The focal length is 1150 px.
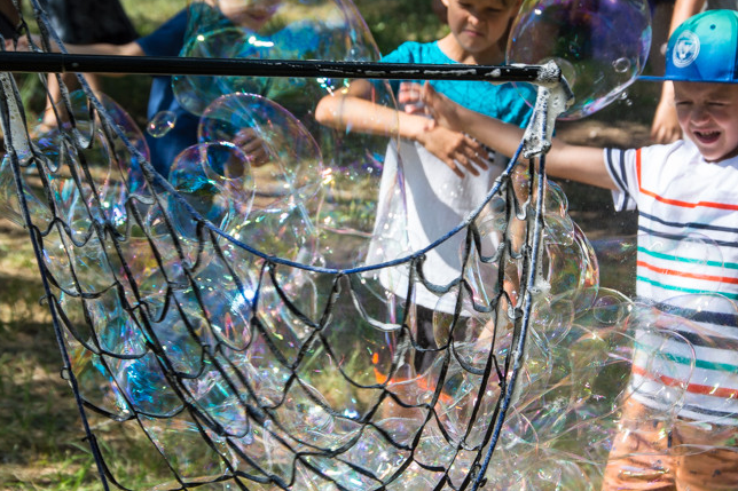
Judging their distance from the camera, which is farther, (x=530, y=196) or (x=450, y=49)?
(x=450, y=49)

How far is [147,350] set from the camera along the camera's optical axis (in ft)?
7.45

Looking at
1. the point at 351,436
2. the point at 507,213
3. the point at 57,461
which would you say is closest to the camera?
the point at 507,213

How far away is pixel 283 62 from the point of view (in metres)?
1.44

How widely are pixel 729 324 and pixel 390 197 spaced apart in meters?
0.85

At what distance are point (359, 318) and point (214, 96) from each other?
30.3 inches

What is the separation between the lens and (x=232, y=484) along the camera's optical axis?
8.54 ft

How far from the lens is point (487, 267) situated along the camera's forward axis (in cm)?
221

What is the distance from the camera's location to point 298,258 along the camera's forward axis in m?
2.61

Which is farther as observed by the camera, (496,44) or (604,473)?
(496,44)

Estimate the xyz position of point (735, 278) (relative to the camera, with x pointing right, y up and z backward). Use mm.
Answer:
(695, -63, -2152)

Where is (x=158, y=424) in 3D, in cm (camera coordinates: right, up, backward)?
(-43, -36, -237)

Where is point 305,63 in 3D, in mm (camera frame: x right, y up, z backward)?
(-81, 232, -1454)

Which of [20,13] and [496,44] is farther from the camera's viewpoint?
[496,44]

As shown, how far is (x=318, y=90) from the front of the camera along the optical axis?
9.06 ft

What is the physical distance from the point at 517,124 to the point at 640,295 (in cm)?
53

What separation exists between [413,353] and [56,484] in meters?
1.24

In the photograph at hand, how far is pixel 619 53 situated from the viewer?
8.73 feet

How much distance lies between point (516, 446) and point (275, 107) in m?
1.06

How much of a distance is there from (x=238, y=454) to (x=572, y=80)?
126 centimetres

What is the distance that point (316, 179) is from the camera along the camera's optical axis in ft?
8.73

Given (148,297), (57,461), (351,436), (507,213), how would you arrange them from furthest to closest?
(57,461), (148,297), (351,436), (507,213)

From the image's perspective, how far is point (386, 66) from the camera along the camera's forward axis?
146 centimetres
